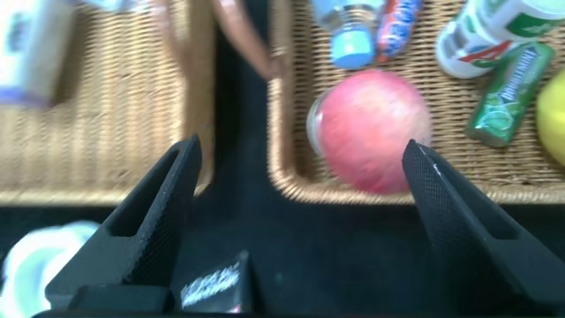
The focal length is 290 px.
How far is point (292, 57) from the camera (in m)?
0.263
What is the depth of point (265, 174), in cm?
26.6
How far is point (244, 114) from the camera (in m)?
0.274
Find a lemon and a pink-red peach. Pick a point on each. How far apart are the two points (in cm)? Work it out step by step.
Lemon: at (551, 124), depth ≈ 19.8 cm
Pink-red peach: at (371, 128), depth ≈ 15.5 cm
Difference in the image plane ≈ 14.1 cm
Depth difference = 19.8 - 15.5 = 4.3 cm
Straight-line distance = √(difference in the image plane² + depth difference²) = √(14.1² + 4.3²) = 14.7 cm
